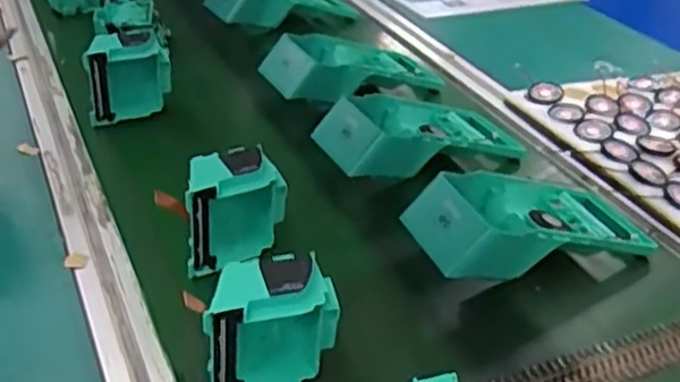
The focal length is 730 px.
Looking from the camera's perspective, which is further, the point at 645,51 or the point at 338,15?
the point at 645,51

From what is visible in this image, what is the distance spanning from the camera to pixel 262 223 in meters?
0.526

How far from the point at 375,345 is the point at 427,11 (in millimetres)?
635

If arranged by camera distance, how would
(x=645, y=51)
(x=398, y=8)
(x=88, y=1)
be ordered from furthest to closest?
(x=645, y=51), (x=398, y=8), (x=88, y=1)

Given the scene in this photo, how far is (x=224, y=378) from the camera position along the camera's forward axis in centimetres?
41.3

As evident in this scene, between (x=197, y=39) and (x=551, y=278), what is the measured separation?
21.44 inches

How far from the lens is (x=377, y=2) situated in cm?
103.9

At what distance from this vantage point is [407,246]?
0.552 metres

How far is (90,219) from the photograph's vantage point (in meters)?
0.542

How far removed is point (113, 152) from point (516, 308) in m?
0.381

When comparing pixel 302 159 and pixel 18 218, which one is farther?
pixel 302 159

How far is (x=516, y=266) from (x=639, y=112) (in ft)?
1.027

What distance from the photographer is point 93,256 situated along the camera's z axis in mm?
507

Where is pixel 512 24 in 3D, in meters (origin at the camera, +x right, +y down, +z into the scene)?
(0.258, -0.249, 1.105)

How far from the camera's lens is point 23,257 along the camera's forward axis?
0.512 m

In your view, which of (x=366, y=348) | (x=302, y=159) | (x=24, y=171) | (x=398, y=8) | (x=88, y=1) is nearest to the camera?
(x=366, y=348)

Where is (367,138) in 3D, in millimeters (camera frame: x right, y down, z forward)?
(23, -43, 604)

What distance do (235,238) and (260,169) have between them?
60 millimetres

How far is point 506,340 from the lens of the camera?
19.33 inches

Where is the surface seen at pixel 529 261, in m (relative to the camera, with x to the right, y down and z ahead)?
(0.134, 0.050, 0.523)

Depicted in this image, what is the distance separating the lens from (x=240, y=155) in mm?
514

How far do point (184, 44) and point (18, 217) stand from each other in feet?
1.343

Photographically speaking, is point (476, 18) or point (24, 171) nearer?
point (24, 171)
